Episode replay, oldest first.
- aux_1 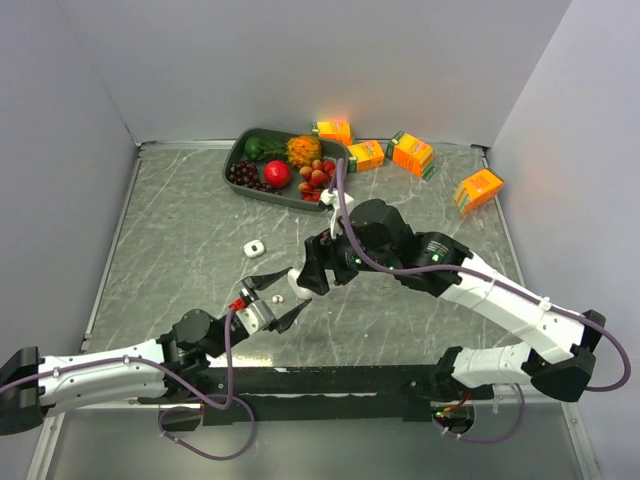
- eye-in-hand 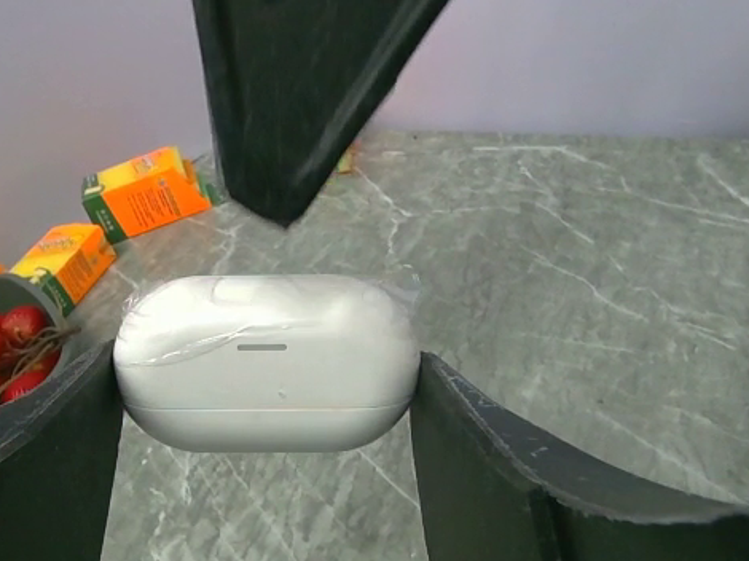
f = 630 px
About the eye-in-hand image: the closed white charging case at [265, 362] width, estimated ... 3.8 cm
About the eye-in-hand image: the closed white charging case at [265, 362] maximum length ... 6.5 cm
